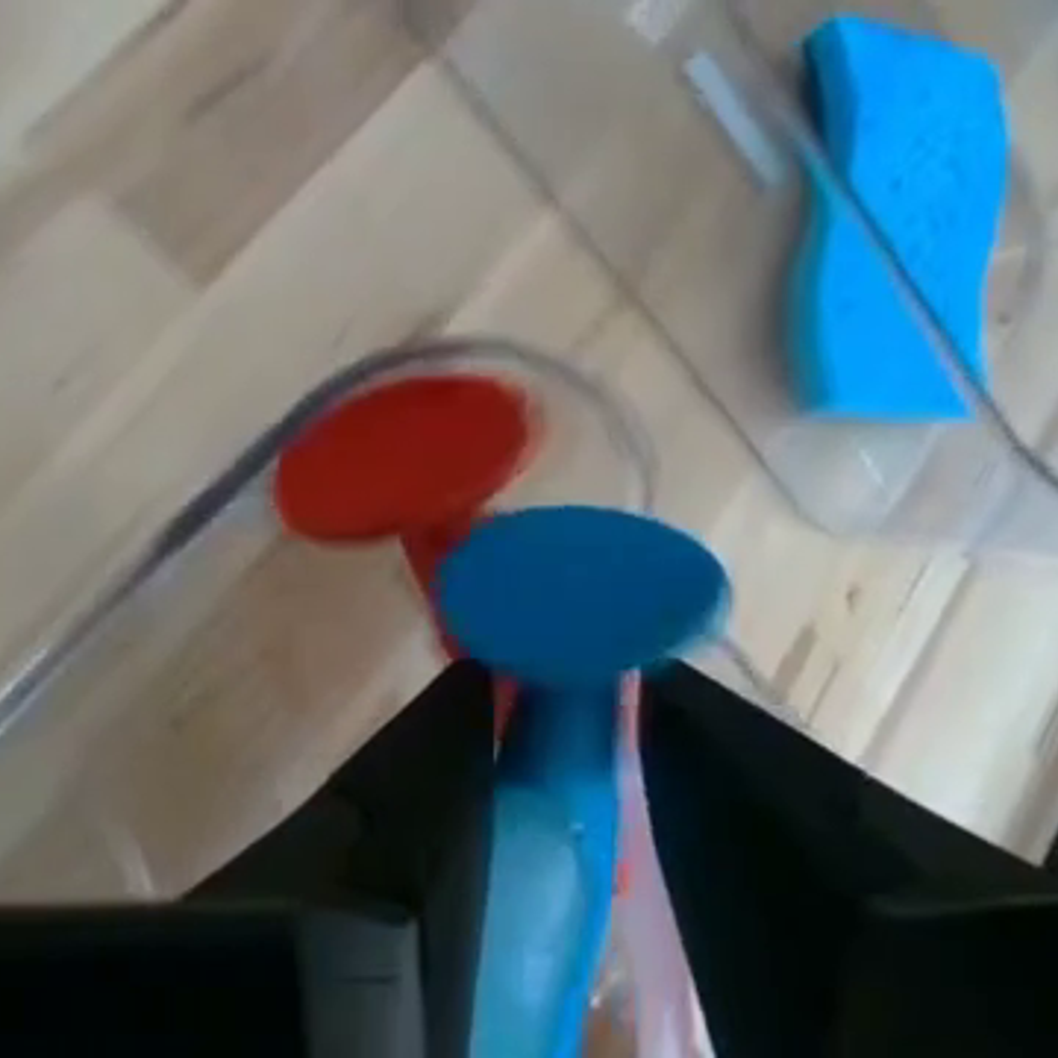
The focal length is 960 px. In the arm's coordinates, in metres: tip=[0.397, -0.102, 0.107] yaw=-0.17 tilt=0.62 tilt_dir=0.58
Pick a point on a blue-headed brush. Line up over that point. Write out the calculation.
Blue-headed brush: pixel (565, 601)
Spot straight below the gripper: (298, 636)
Gap right in the image ≈ -0.009 m (measured in the arm's xy plane; from this camera angle, the point appears right of the landing spot)
Gap up in the image ≈ 0.011 m
Image right, in the arm's axes = (cos(yaw), sin(yaw)) = (cos(-0.17), sin(-0.17)) = (0.986, -0.169)
Image up, in the arm's axes = (-sin(yaw), cos(yaw)) = (0.169, 0.986)
Move = gap right × image right + gap up × image up = -0.009 × (0.986, -0.169) + 0.011 × (0.169, 0.986) = (-0.007, 0.012) m
Goal = tip + move = (0.397, -0.102) + (-0.007, 0.012) = (0.390, -0.090) m
Length of the move = √((-0.007)² + 0.012²) = 0.014 m
Lined up to begin with (within 0.02 m)? 0.014 < 0.02, so yes
